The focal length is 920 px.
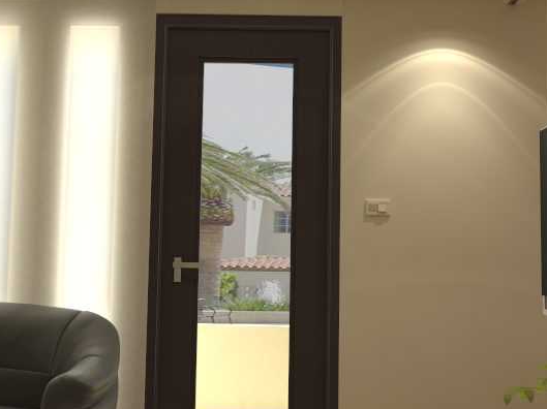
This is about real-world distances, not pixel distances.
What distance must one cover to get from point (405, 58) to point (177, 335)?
1.92 m

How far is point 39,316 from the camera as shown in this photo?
14.9ft

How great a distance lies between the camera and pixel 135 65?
494 cm

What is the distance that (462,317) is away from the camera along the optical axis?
4840 millimetres

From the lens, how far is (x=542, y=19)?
4939 millimetres

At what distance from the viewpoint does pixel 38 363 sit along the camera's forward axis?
4.41 meters

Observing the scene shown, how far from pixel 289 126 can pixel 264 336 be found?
1134 mm

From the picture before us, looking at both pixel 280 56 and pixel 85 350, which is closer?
pixel 85 350

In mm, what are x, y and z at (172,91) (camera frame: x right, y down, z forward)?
(-549, -614, 4963)

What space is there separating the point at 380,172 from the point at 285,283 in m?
0.78

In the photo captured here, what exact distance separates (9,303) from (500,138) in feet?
8.82

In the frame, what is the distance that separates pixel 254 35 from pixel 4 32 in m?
1.35

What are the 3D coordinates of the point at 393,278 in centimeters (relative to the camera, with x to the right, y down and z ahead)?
(63, 39, 486)

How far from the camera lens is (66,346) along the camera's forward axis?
4.46m

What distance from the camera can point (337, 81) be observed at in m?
4.93

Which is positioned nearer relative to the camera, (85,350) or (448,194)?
(85,350)

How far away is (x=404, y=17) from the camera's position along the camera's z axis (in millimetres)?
4950

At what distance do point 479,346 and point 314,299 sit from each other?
2.94 ft

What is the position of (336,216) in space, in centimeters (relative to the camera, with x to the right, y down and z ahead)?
(34, 6, 488)

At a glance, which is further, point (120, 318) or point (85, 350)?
point (120, 318)

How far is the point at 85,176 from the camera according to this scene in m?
4.90
